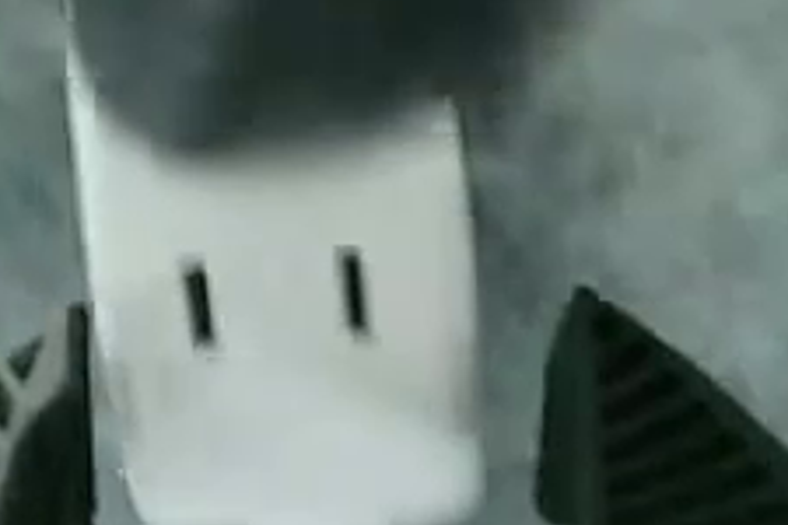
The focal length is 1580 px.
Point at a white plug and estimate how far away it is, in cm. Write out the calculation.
Location: (281, 295)
Edges: (96, 334), (473, 305)
Size in the image = sqrt((473 - 96)**2 + (334 - 305)**2) = 378 px
Actual size ~ 2.9 cm
Depth = focal length * actual size / size in the image = 1580 * 2.9 / 378 = 12.1 cm
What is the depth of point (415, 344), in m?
0.120
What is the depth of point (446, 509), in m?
0.120
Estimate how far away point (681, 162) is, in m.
0.135
